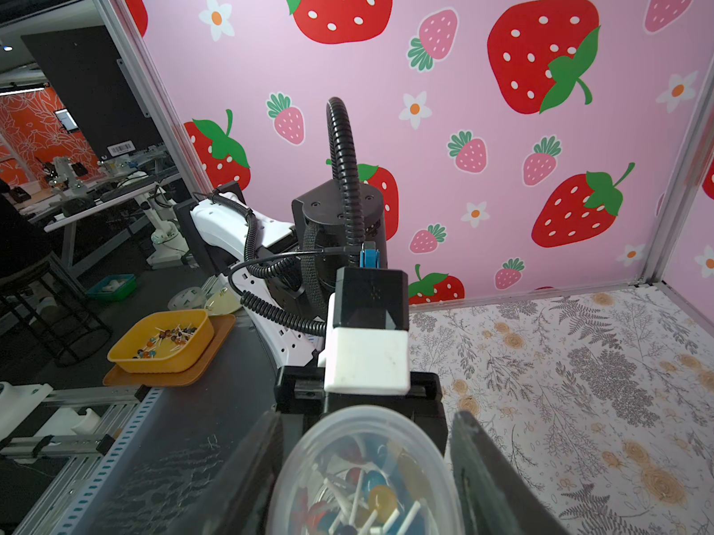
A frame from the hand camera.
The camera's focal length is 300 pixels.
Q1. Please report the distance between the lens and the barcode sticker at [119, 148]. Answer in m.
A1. 0.72 meters

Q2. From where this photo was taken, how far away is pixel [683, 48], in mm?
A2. 493 millimeters

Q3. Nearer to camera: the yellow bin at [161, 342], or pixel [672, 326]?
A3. Pixel [672, 326]

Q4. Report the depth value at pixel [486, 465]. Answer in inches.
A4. 3 inches

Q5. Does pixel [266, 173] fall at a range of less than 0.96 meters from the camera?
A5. Yes

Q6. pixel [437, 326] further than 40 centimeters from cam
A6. Yes

